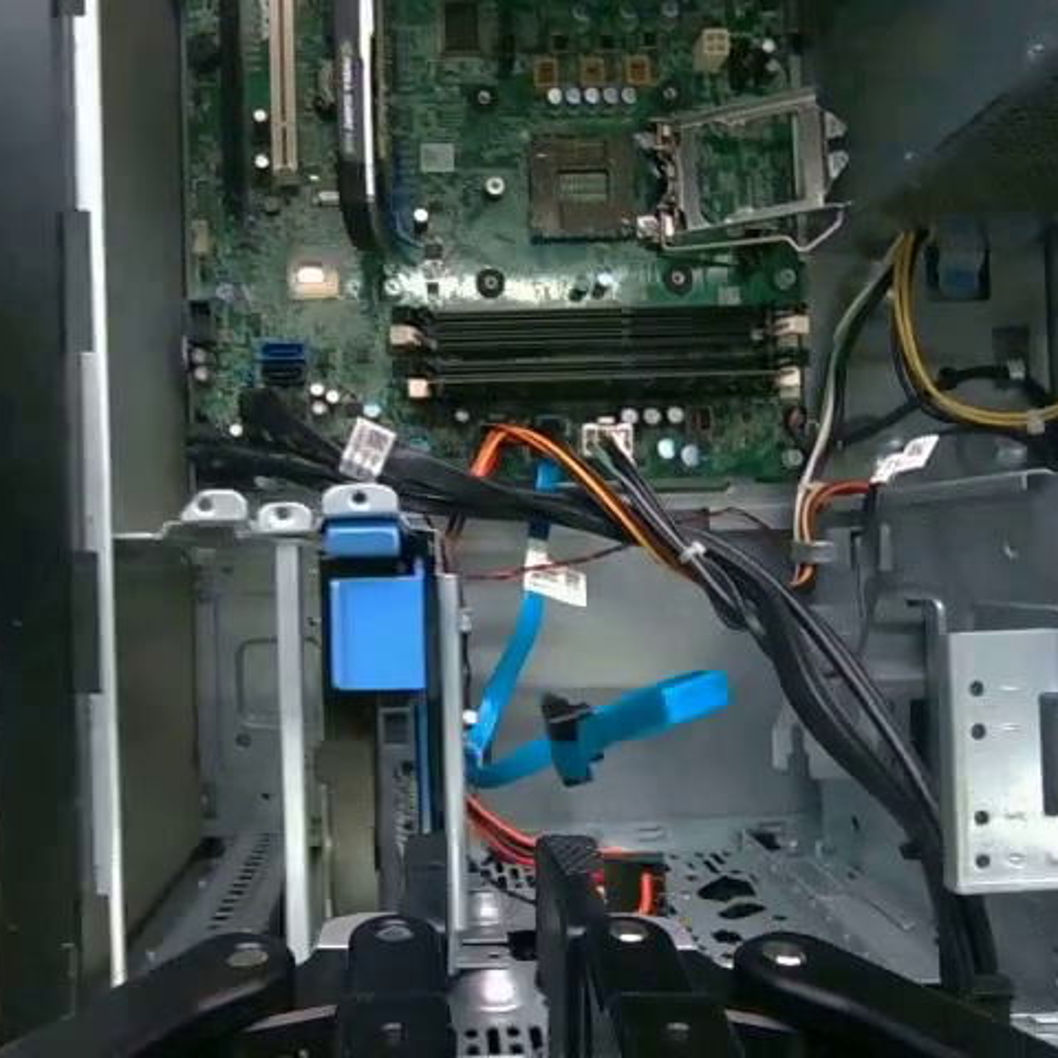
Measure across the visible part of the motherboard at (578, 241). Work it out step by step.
Real size ≈ 24.3 cm
Opposite edges: (188, 241), (814, 241)
Size in pixels = 814 − 188 = 626 px
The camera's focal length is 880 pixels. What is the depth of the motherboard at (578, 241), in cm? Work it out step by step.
Depth = focal length × real size / size in pixels = 880 × 24.3 / 626 = 34.2 cm
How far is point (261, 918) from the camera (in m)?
0.254
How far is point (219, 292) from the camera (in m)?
0.343
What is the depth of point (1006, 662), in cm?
20.1
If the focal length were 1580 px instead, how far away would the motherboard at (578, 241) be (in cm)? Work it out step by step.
Depth = focal length × real size / size in pixels = 1580 × 24.3 / 626 = 61.3 cm
